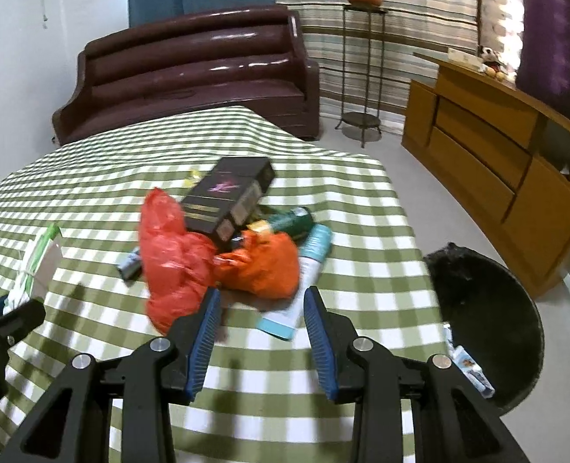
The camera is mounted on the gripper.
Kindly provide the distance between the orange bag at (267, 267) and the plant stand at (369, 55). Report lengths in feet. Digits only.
5.7

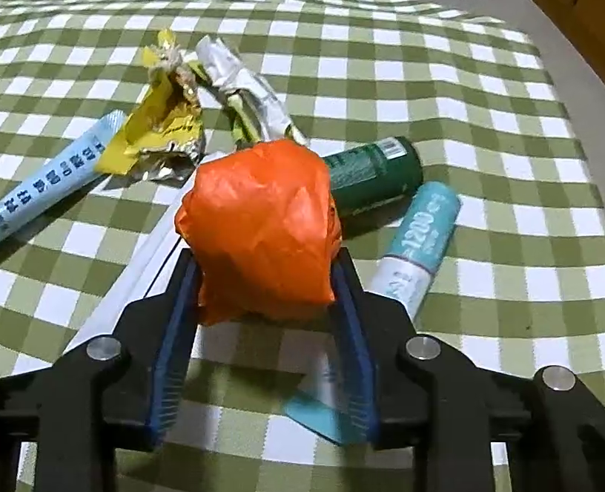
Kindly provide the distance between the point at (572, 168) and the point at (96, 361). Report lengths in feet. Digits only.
0.6

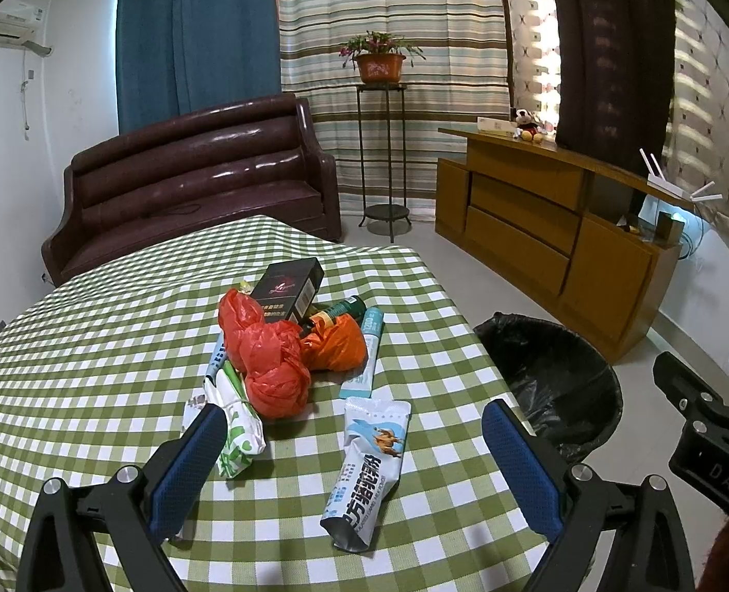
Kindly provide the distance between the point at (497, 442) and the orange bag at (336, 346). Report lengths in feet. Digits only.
0.4

